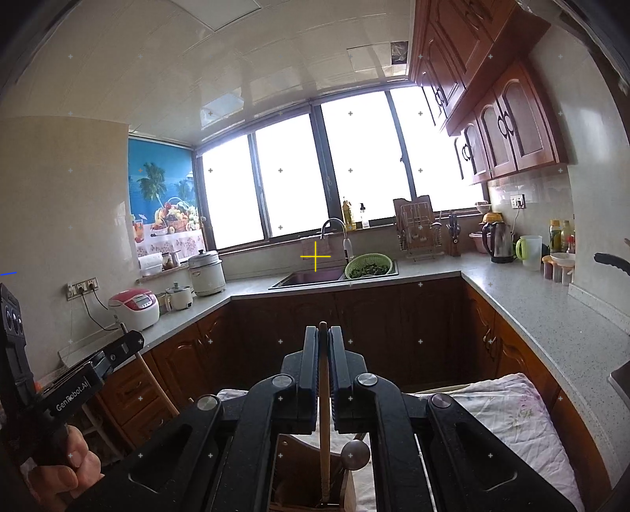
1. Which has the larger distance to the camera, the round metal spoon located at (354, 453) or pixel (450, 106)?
Pixel (450, 106) is the more distant one.
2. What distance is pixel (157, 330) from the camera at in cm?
Its depth is about 103.6cm.
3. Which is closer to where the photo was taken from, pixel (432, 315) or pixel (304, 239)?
Pixel (432, 315) is in front.
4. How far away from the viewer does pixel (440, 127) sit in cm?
I'd estimate 134.7cm.
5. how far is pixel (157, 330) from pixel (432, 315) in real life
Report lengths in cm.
Estimated: 148.2cm.
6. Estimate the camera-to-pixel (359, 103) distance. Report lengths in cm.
Looks like 174.4cm.
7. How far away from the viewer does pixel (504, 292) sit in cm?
Approximately 72.0cm.
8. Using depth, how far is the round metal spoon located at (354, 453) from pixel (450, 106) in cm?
I'd say 157.2cm.
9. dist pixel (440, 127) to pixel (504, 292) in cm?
That's roughly 127.7cm.
